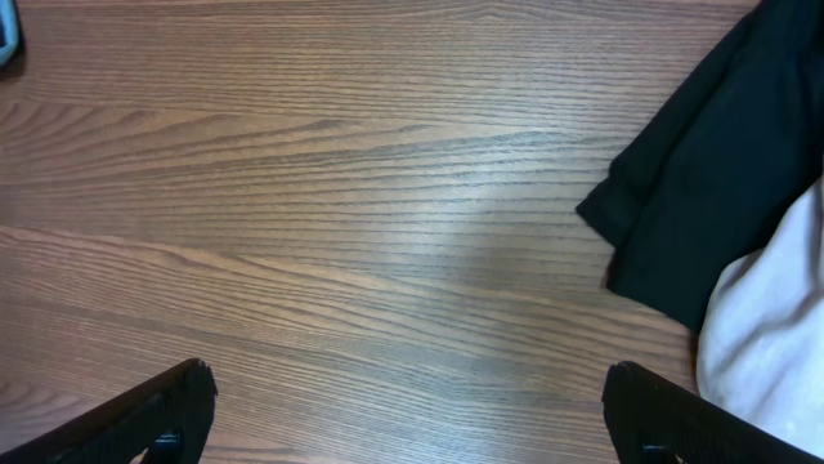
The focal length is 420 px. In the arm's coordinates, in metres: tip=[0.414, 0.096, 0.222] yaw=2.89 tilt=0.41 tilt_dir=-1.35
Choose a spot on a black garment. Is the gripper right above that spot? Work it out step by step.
Black garment: pixel (711, 174)
Going straight down, the gripper lands at: (467, 256)
Error right in the picture ≈ 0.155 m
Error up in the picture ≈ 0.059 m
Picture right, in the arm's axes = (cos(yaw), sin(yaw)) = (cos(2.89), sin(2.89)) = (-0.969, 0.249)
Picture up, in the arm's axes = (-sin(yaw), cos(yaw)) = (-0.249, -0.969)
Move = error right × picture right + error up × picture up = 0.155 × (-0.969, 0.249) + 0.059 × (-0.249, -0.969) = (-0.165, -0.019) m
Target = tip + move = (0.414, 0.096) + (-0.165, -0.019) = (0.249, 0.077) m
Length of the move = √((-0.165)² + (-0.019)²) = 0.166 m
Lined up (within 0.02 m)? 0.166 ≥ 0.02, so no
